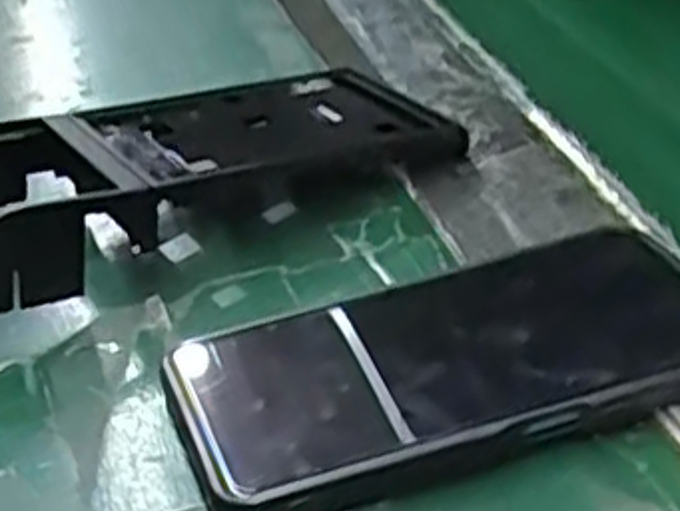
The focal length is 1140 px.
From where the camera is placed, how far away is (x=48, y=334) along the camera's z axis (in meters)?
0.384

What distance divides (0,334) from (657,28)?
0.457m

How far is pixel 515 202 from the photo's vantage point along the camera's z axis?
1.459 feet

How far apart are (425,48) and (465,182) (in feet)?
0.452

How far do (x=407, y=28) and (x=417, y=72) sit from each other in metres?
0.059

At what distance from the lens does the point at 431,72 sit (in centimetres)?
55.6

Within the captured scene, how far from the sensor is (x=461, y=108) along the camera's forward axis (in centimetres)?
51.6

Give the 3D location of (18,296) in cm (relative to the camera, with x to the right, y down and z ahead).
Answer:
(-10.9, 1.4, 37.9)

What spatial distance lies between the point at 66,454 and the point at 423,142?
0.663 feet

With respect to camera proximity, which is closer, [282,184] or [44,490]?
[44,490]

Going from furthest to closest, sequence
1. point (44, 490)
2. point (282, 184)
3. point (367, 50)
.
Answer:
point (367, 50) > point (282, 184) > point (44, 490)

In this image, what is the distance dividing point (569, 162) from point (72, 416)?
22.7 centimetres

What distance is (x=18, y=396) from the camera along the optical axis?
1.178ft

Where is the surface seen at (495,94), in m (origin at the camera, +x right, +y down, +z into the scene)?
(0.069, -0.072, 0.531)

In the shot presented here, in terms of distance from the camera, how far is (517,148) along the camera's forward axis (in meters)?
0.480

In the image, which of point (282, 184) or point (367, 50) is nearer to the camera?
point (282, 184)

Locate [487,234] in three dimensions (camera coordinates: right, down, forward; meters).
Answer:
(0.055, -0.007, 0.435)

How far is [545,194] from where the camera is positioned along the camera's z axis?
1.466 ft

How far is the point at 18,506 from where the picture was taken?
0.313 meters

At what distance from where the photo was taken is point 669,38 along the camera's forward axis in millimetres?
690

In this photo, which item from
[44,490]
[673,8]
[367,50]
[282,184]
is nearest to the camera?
[44,490]
